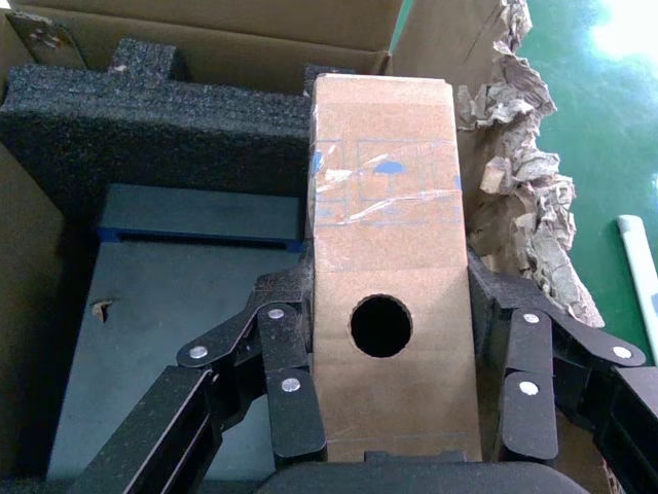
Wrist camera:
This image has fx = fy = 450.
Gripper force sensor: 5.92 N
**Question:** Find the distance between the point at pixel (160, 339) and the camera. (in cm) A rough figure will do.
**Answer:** 37

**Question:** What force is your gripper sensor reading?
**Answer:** 5.92 N

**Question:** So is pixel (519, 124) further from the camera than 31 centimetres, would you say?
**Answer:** No

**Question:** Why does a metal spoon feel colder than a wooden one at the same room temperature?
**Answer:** Metal conducts heat away from your hand faster than wood does.

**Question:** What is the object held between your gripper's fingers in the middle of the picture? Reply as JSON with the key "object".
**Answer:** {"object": "cardboard box"}

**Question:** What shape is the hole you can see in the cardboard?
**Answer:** Round, like a circle.

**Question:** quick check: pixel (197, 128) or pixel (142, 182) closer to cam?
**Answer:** pixel (197, 128)

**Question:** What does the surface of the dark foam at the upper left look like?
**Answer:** It is black with a rough, grainy texture and small lighter specks.

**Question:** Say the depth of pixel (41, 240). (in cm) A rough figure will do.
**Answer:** 40

